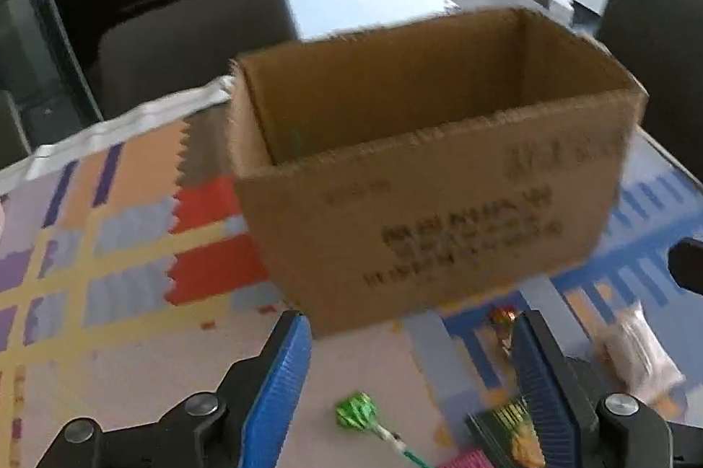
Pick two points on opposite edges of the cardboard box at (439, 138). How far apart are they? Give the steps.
True span ~ 20.4 cm
Edges: (417, 22), (469, 296)
Span in pixels = sqrt((469 - 417)**2 + (296 - 22)**2) = 279 px
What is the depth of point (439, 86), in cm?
35.1
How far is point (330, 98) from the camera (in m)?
0.331
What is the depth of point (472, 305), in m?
0.311
